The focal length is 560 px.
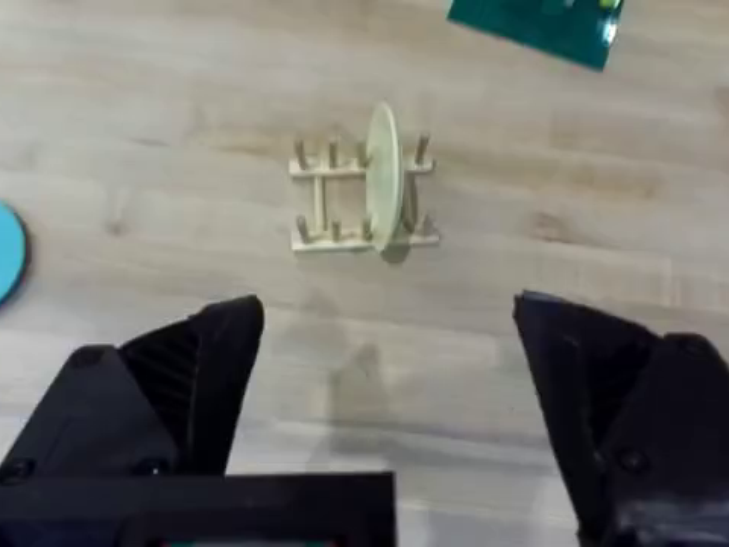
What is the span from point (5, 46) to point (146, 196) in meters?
0.205

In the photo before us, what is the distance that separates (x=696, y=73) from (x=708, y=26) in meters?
0.057

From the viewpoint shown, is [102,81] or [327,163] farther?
[102,81]

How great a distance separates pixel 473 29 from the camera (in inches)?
21.14

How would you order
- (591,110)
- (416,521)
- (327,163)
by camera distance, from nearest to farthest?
(416,521), (327,163), (591,110)

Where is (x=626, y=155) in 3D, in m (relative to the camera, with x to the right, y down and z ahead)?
(0.245, -0.110, 0.510)

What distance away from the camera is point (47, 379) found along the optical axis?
465 mm

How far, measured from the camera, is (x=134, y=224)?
1.616 feet

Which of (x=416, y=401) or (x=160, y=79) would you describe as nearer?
(x=416, y=401)

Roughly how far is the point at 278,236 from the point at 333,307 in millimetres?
80

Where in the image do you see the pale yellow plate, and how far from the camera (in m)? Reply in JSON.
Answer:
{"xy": [381, 177], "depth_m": 0.429}

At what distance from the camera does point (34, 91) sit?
51.8 centimetres

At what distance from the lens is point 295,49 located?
53.0 centimetres

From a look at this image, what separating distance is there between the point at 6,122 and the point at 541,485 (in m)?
0.564

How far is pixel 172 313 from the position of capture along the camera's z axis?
0.476 meters

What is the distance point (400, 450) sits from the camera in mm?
455

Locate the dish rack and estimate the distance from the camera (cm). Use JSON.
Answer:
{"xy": [359, 199], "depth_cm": 49.9}

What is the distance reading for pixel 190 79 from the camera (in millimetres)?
522

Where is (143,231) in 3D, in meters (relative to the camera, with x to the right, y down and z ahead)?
(-0.192, -0.037, 0.491)
